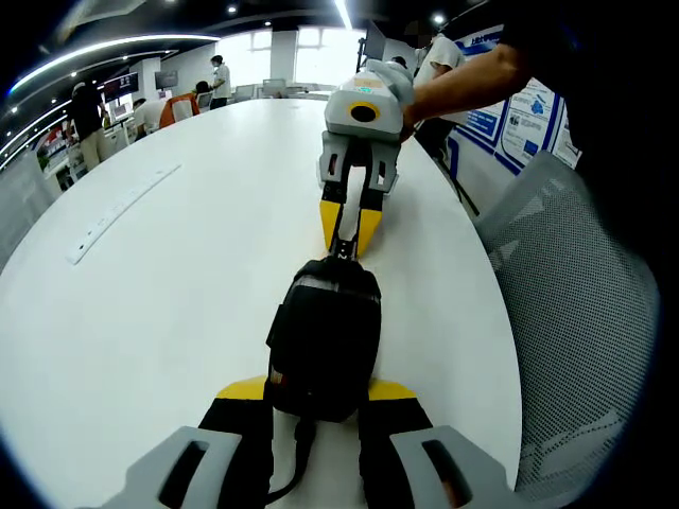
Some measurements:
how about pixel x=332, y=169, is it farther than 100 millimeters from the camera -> Yes
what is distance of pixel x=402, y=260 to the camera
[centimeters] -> 23.6 centimeters
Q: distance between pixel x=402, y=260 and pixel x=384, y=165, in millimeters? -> 107 millimeters
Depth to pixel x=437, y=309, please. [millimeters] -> 197 millimeters
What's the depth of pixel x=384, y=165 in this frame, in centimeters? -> 22.7 centimeters
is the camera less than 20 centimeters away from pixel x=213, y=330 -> Yes
